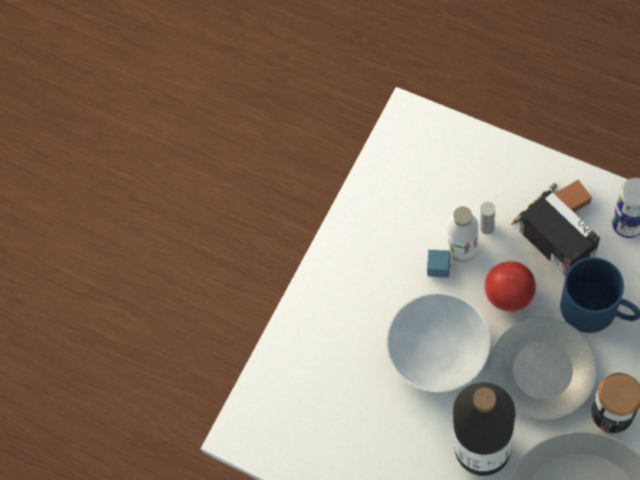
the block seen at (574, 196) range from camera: 2.1m
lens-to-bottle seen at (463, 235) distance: 2.0m
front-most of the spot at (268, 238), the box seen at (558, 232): the box seen at (558, 232)
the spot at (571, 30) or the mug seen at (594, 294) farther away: the spot at (571, 30)
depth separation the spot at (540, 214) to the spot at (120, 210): 1.1m
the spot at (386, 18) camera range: 3.2m
